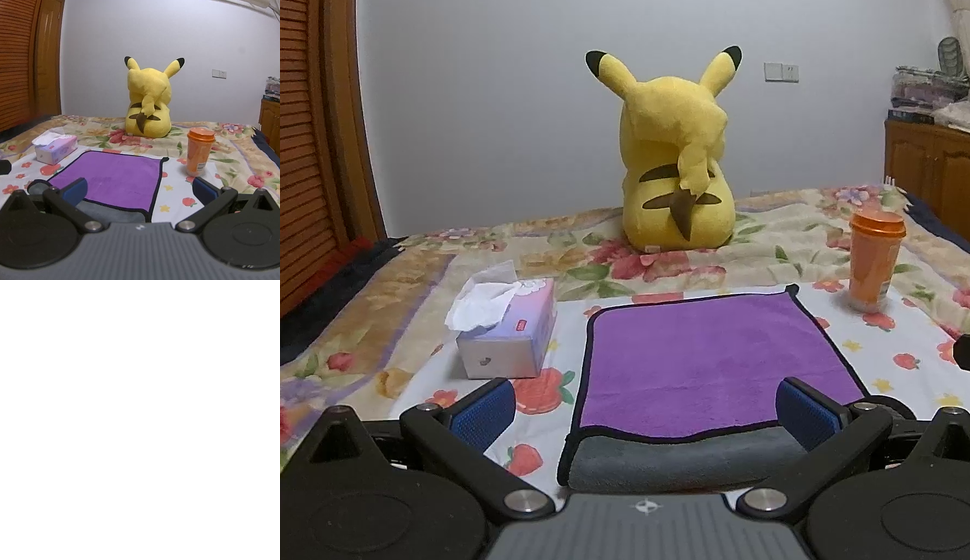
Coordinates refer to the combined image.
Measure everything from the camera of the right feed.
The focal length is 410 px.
**Question:** Is the floral bed cover at [934, 265] farther from the camera than the point at [747, 126], or is it the other way around?
**Answer:** point at [747, 126]

**Question:** Depth of the point at [756, 158] from the viewer? Report lengths in inches. A rough figure will do. Digits only.
**Answer:** 69

**Question:** Does the camera see the point at [483, 95] at a greater distance than the point at [867, 241]? Return a boolean.
**Answer:** True

**Question:** Please report the distance between the lens and the point at [677, 203]. Report lengths in inches. A rough figure will do. Digits only.
**Answer:** 29

**Question:** Depth-wise, which is further back, the point at [894, 241] or the point at [968, 84]?
**Answer:** point at [968, 84]

